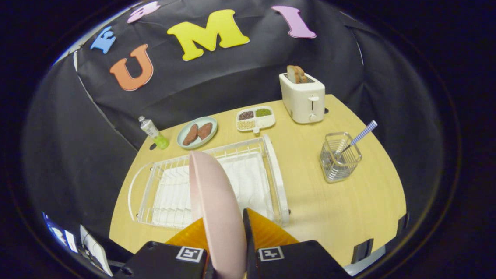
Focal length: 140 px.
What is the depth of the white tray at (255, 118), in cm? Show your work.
Physical size ~ 17.4 cm
Edge pixels: (235, 125), (274, 115)
Size in pixels = sqrt((274 - 235)**2 + (125 - 115)**2) = 40 px
Distance = focal length * physical size / size in pixels = 140 * 17.4 / 40 = 60.9 cm
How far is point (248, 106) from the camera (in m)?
0.720
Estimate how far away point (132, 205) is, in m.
0.462
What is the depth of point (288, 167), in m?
0.391
